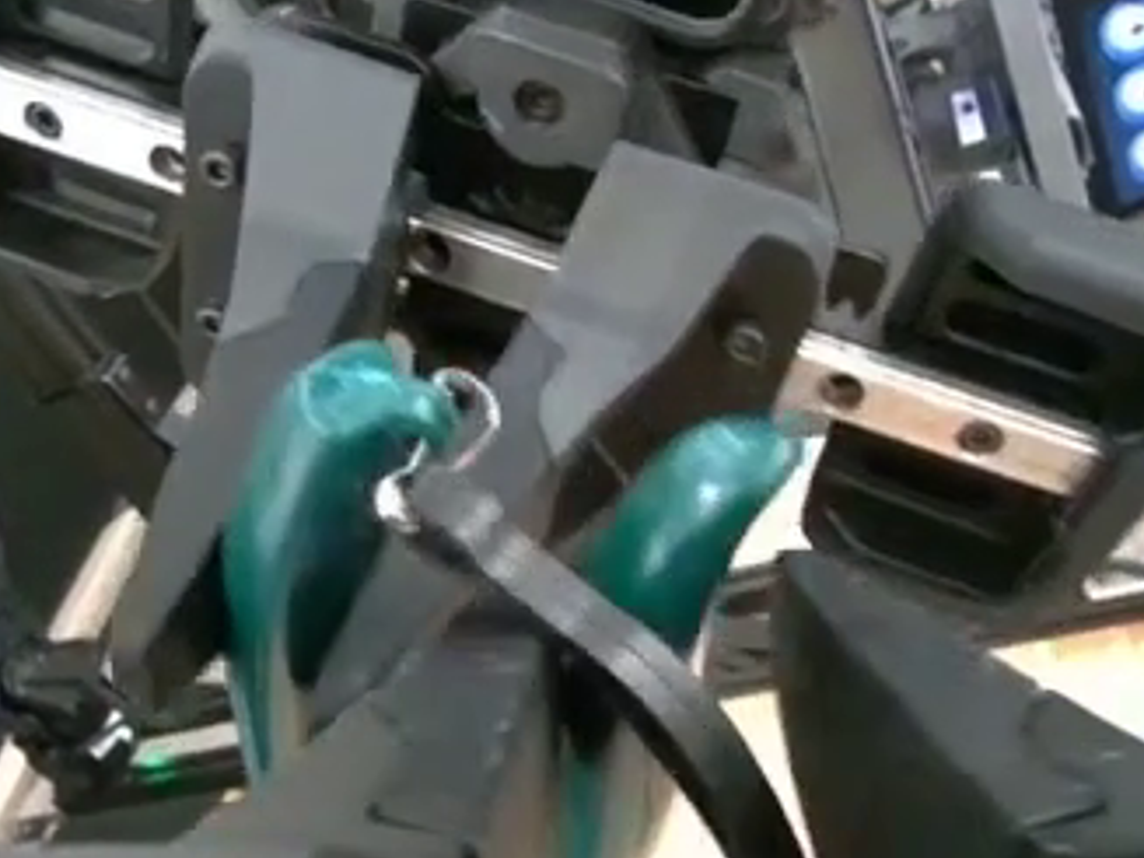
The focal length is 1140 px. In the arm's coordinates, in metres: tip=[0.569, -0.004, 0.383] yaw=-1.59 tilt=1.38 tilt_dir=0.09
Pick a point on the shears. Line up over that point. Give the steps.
Shears: pixel (327, 495)
Spot straight below the gripper: below the image
Gap right in the image: about -0.024 m
Gap up in the image: about 0.001 m
Image right, in the arm's axes = (cos(yaw), sin(yaw)) = (cos(-1.59), sin(-1.59)) = (-0.019, -1.000)
Image up, in the arm's axes = (-sin(yaw), cos(yaw)) = (1.000, -0.019)
Move = gap right * image right + gap up * image up = -0.024 * (-0.019, -1.000) + 0.001 * (1.000, -0.019) = (0.001, 0.024) m
New position = tip + move = (0.569, -0.004) + (0.001, 0.024) = (0.570, 0.020) m
Length of the move = sqrt(0.001^2 + 0.024^2) = 0.024 m
Lined up to begin with (within 0.02 m)? 0.024 >= 0.02, so no
